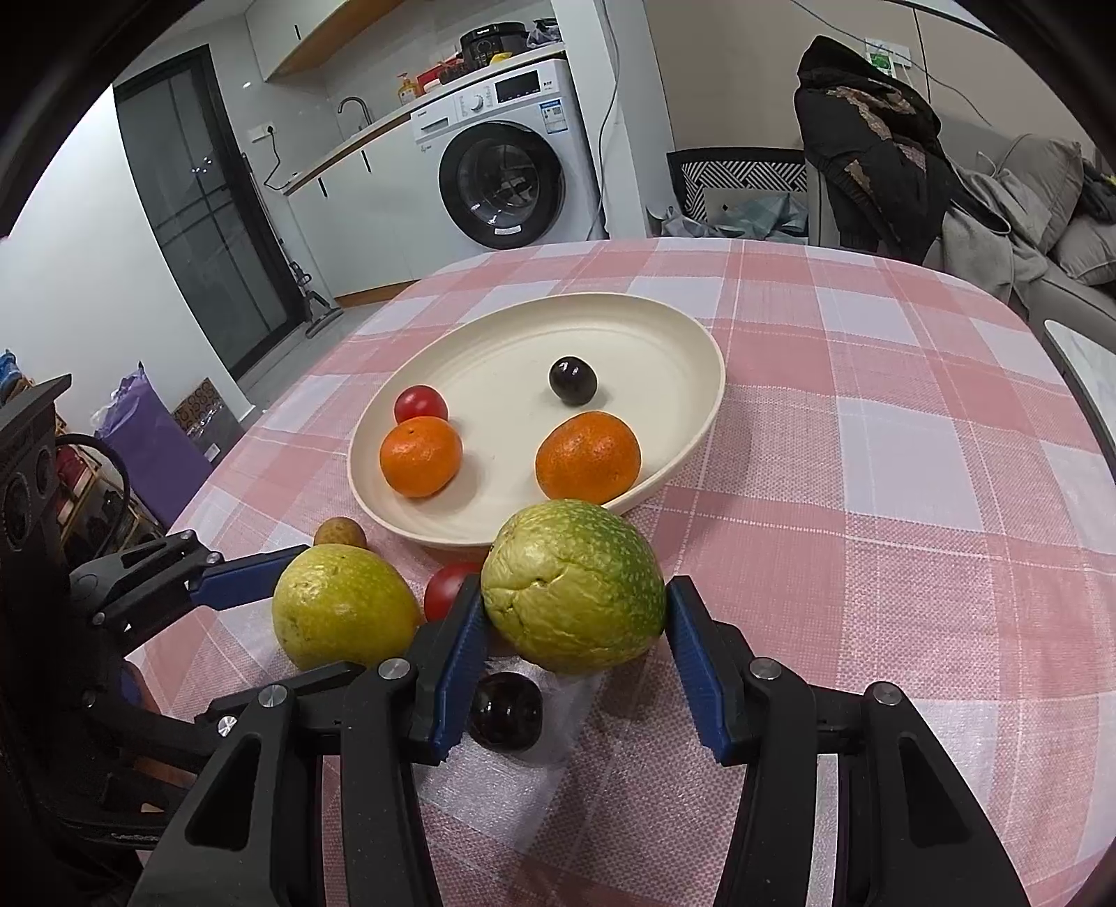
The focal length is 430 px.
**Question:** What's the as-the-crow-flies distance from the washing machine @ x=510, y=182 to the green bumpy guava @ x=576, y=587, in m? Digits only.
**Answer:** 1.725

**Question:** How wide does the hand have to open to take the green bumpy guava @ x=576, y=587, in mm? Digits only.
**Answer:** 46

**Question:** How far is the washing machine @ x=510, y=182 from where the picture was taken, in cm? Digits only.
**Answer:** 133.2

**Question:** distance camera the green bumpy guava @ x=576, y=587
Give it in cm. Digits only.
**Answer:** 9.6

